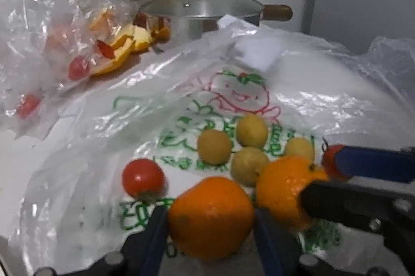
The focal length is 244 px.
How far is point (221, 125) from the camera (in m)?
0.21
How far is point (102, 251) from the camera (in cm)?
12.7
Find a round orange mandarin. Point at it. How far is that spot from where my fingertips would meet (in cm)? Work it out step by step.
Where the fingertips would meet: at (209, 216), depth ≈ 13.1 cm
Round orange mandarin: at (211, 217), depth ≈ 10.6 cm
Forward = object depth - fingertip depth = 10.6 - 13.1 = -2.5 cm
Right of the fingertips ≈ 0.1 cm
Down from the fingertips ≈ -0.6 cm
Straight-line distance = sqrt(forward^2 + right^2 + down^2) = sqrt((-2.5)^2 + 0.1^2 + (-0.6)^2) = 2.6 cm
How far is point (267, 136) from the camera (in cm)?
18.5
